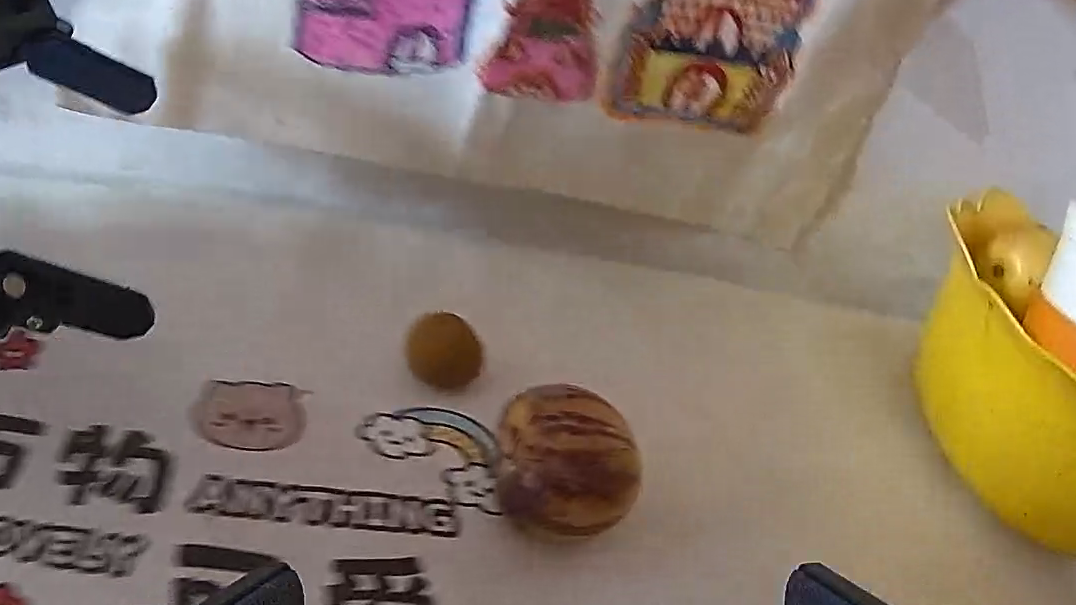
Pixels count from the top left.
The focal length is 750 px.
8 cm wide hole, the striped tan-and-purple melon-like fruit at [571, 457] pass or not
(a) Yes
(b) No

(a)

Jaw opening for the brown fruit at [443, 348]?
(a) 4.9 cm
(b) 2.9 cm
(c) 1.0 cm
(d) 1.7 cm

(b)

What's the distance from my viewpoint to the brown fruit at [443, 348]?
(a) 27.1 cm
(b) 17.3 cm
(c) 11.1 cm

(a)

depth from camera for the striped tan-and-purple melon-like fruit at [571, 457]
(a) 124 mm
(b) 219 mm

(b)

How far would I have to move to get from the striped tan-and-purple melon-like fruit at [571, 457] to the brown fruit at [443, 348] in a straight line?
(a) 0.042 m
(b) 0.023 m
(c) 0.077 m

(c)

